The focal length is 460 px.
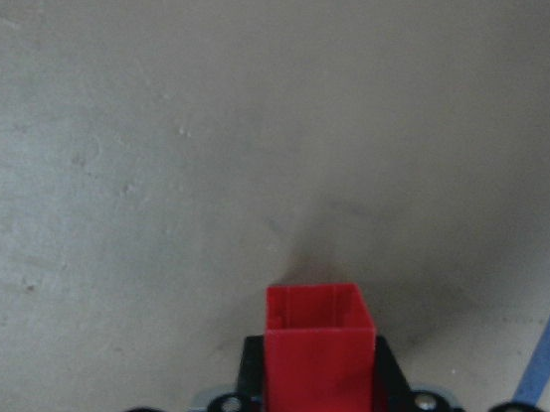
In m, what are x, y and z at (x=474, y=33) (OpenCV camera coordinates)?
(0.060, -0.052, 0.138)

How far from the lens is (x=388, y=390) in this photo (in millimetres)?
124

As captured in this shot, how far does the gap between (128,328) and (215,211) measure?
0.052 meters

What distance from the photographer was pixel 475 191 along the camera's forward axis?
0.150 meters

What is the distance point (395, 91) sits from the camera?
14.2cm

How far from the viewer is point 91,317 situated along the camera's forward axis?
0.161m

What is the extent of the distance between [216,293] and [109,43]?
0.087 m

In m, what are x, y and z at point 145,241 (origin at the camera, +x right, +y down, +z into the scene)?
(-0.043, 0.012, 0.154)

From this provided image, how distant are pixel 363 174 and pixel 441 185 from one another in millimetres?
26

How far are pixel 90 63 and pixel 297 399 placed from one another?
117 mm

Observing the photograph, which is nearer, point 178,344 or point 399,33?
point 399,33

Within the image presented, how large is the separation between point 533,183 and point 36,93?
0.160 metres

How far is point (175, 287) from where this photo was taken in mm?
158

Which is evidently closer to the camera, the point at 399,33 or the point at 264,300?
the point at 399,33

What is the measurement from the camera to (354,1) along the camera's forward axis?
0.136 metres

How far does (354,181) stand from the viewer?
14.9 centimetres

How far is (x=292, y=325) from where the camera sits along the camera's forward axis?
0.511 ft

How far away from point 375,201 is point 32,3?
120 millimetres

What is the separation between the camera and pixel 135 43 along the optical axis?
138 mm

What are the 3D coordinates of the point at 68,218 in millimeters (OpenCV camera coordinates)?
(-68, 4, 152)

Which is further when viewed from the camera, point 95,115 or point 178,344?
point 178,344
